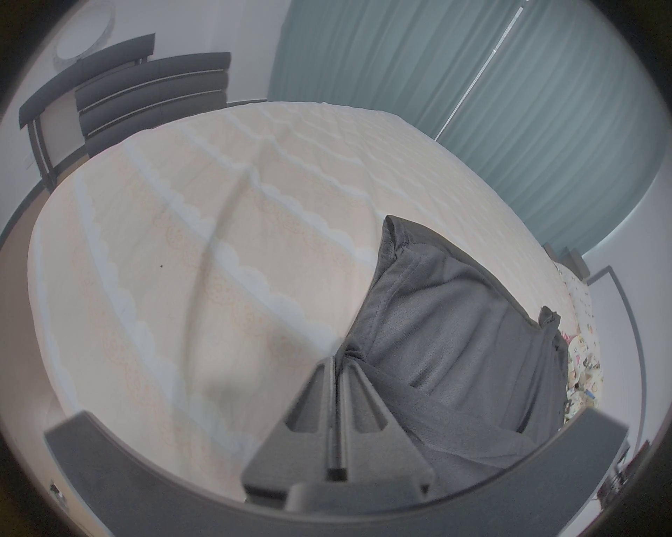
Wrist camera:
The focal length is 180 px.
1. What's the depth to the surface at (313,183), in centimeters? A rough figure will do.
19cm
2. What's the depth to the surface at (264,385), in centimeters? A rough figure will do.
8cm
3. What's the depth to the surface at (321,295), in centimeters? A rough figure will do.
12cm
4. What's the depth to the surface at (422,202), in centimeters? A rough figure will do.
26cm
